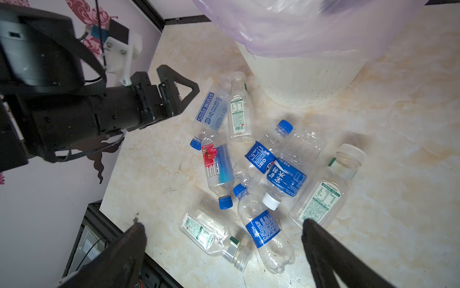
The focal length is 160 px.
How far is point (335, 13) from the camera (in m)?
0.124
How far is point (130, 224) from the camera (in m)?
0.508
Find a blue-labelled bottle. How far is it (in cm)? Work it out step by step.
Location: (211, 114)
Edges: (194, 148), (223, 89)
Span in pixels = √((223 - 194)² + (148 - 89)²) = 66 px
Actual span ≈ 16.0 cm
Distance from the camera = focal length · actual span / span in pixels = 160 · 16.0 / 66 = 38.8 cm
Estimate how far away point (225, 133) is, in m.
0.435
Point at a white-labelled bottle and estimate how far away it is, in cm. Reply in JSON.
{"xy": [203, 226], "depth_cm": 34.6}
